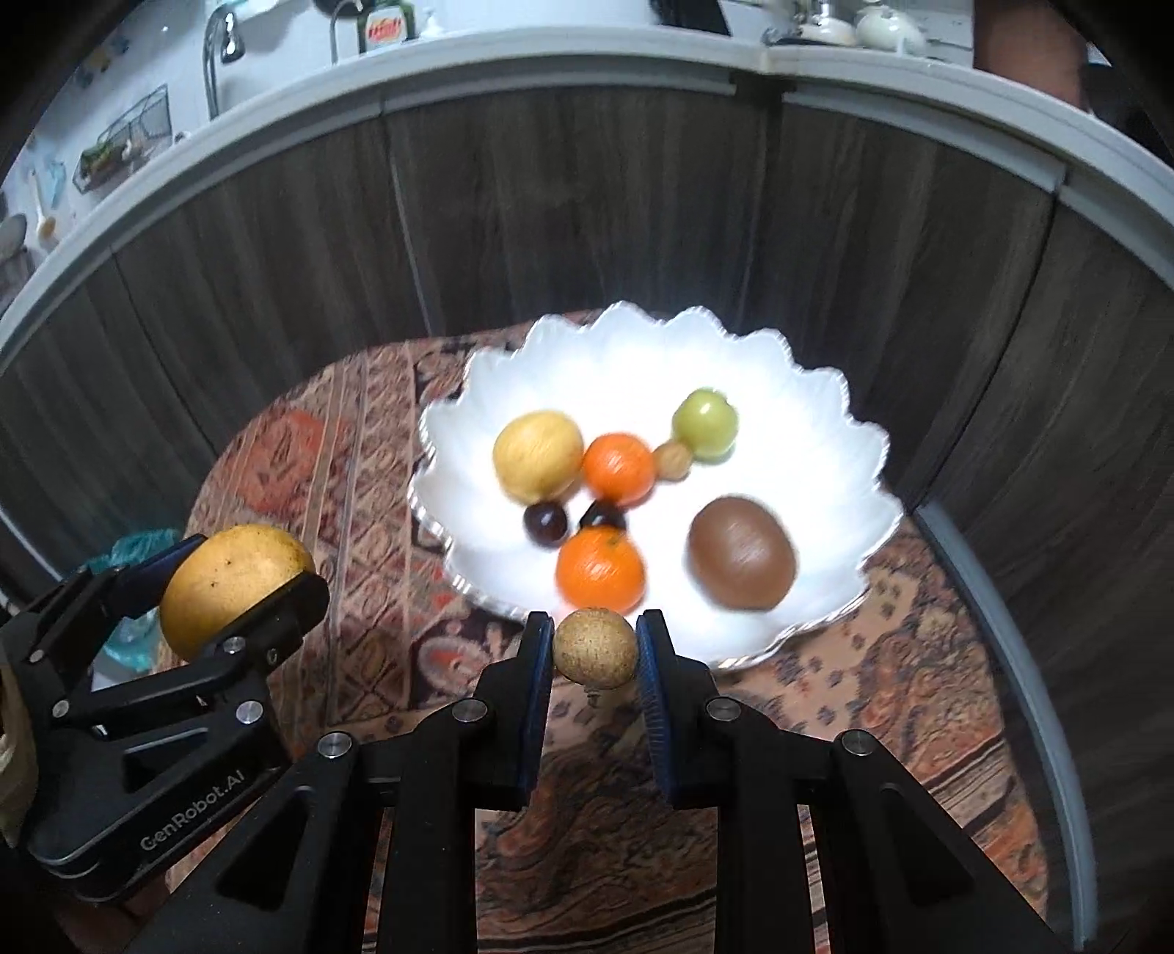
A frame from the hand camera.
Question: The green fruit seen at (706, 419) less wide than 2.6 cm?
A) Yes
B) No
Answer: B)

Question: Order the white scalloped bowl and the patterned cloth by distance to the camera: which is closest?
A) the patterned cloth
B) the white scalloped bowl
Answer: A)

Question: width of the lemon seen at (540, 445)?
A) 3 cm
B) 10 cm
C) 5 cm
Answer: C)

